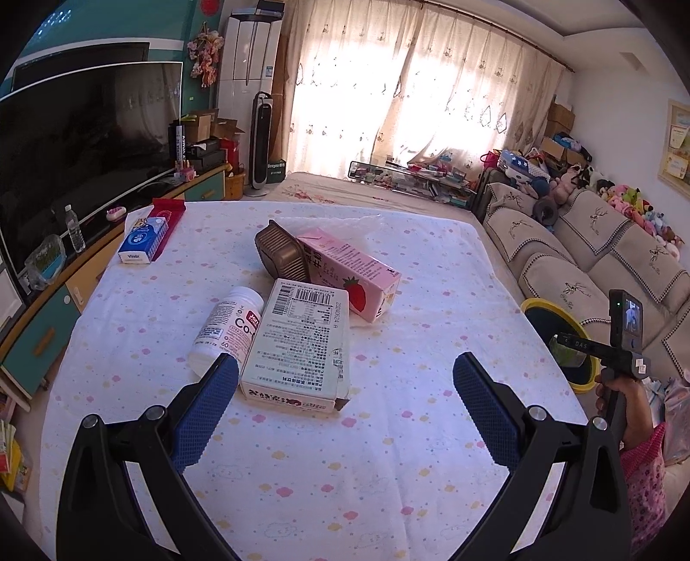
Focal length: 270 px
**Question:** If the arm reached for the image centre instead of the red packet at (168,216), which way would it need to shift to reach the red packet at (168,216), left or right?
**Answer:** left

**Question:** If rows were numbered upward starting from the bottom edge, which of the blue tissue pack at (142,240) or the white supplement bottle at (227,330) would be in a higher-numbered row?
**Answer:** the blue tissue pack

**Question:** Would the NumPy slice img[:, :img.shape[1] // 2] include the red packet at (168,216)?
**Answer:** yes

